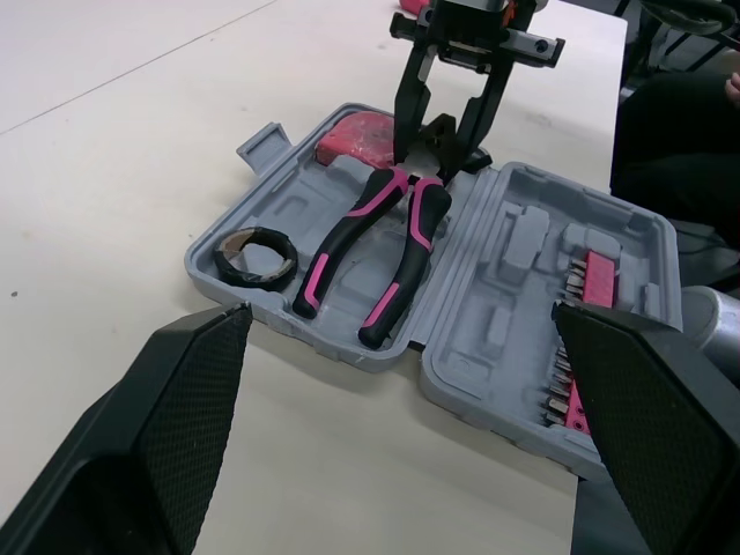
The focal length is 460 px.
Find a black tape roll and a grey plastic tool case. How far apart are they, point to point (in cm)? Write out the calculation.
Black tape roll: at (273, 239), depth ≈ 24.7 cm
Grey plastic tool case: at (512, 231), depth ≈ 27.8 cm
Offset across the image ≈ 14.0 cm
Depth offset = 27.8 − 24.7 = 3.1 cm
Total distance = √(offset across the image² + depth offset²) = √(14.0² + 3.1²) = 14.3 cm
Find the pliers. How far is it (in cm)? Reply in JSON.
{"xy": [386, 187], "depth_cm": 25.5}
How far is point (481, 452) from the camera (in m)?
0.201
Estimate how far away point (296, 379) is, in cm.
21.3
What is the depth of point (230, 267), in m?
0.230
